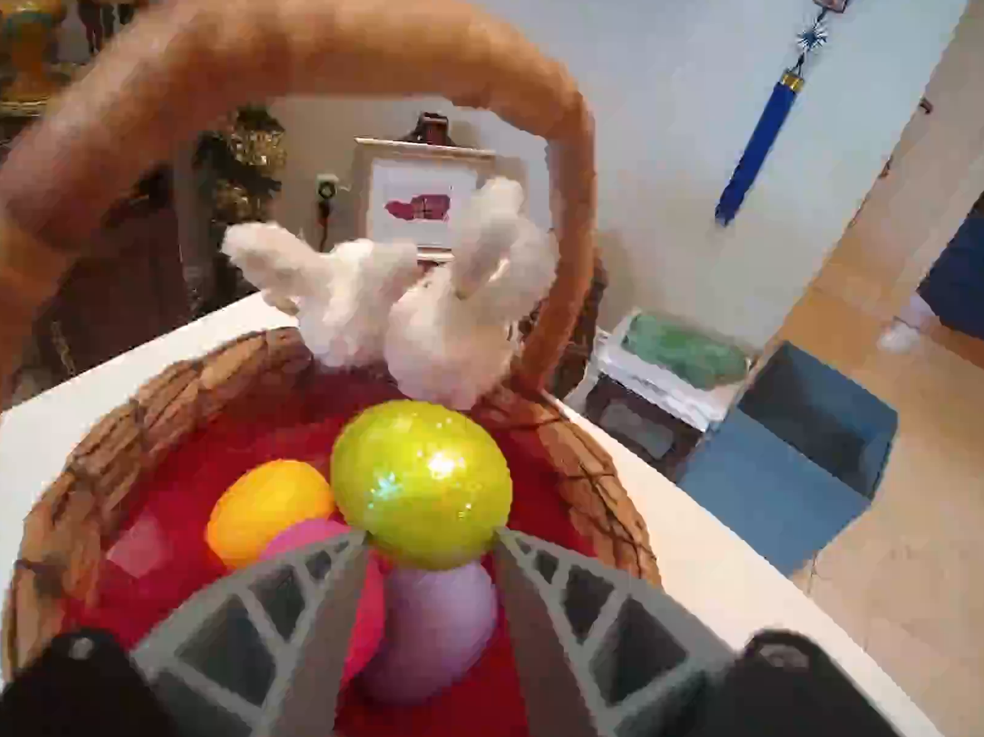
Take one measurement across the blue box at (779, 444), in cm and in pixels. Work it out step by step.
Actual size ~ 32.4 cm
Opposite edges: (734, 408), (863, 511)
Apparent size = sqrt((863 - 734)**2 + (511 - 408)**2) = 165 px
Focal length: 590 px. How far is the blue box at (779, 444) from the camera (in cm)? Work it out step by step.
Depth = focal length * actual size / apparent size = 590 * 32.4 / 165 = 115.9 cm
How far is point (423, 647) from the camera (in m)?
0.17
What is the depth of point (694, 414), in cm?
121.8
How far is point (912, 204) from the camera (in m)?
2.01
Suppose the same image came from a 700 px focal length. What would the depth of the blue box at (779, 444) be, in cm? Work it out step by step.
Depth = focal length * actual size / apparent size = 700 * 32.4 / 165 = 137.5 cm
